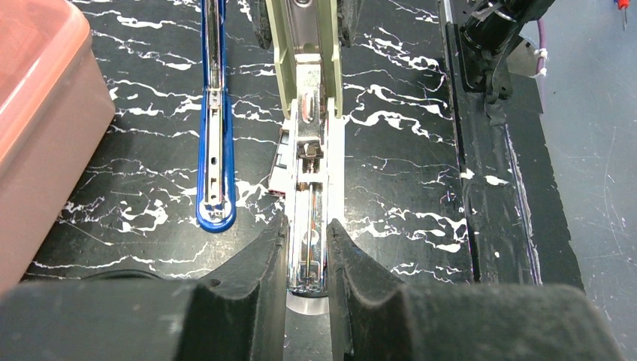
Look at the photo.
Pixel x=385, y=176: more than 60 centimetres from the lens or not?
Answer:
No.
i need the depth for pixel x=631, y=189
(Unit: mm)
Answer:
413 millimetres from the camera.
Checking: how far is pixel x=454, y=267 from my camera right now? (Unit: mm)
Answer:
That's 330 millimetres.
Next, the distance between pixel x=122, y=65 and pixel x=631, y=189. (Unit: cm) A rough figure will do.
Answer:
64 centimetres or so.
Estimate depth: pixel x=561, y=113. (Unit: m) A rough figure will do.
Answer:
0.45 metres from the camera.
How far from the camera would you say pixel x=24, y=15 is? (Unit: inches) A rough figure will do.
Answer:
8 inches.
